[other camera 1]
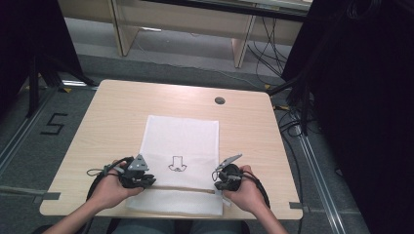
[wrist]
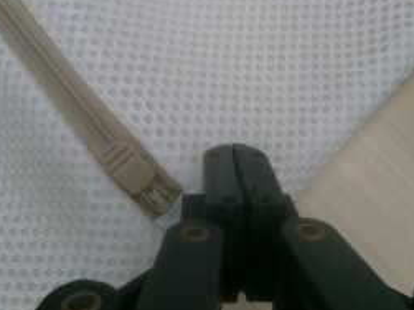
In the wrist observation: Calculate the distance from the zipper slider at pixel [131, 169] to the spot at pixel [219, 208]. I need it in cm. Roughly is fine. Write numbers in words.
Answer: Three centimetres
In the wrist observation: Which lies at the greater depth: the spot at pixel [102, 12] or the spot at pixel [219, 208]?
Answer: The spot at pixel [102, 12]
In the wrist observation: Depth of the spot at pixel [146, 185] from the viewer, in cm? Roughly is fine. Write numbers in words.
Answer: Ten centimetres
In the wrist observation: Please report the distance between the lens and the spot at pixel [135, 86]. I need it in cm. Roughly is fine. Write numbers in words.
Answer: Eleven centimetres
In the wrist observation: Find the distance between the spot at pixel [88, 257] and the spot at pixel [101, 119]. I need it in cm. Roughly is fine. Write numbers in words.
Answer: Four centimetres
